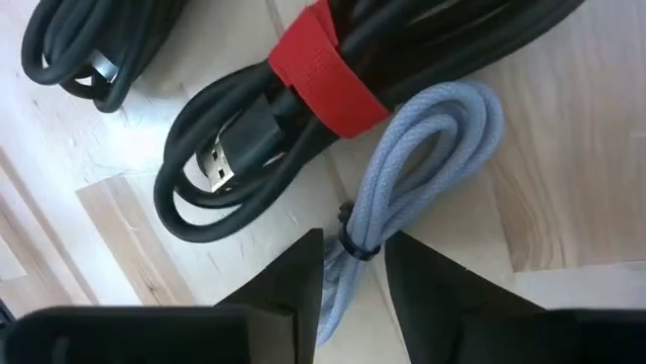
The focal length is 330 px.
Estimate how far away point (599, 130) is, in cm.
8.3
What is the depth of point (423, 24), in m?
0.08
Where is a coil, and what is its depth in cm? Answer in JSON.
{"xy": [258, 136], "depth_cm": 9.3}
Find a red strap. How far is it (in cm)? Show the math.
Pixel: (328, 74)
Opposite edges: (292, 22), (354, 135)
Apparent span = sqrt((354 - 292)^2 + (135 - 22)^2) = 129 px
Actual span: about 3.2 cm
Depth = focal length * actual span / apparent span = 330 * 3.2 / 129 = 8.2 cm
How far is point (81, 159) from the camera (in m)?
0.15
